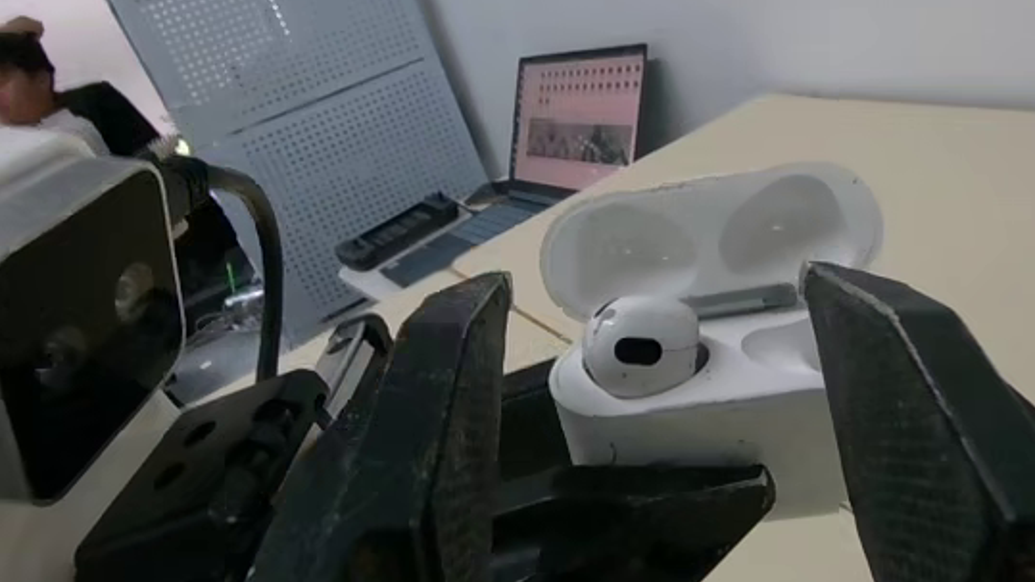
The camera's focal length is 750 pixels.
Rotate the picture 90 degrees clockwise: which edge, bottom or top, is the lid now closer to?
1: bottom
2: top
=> 1
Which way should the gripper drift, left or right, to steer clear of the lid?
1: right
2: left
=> 2
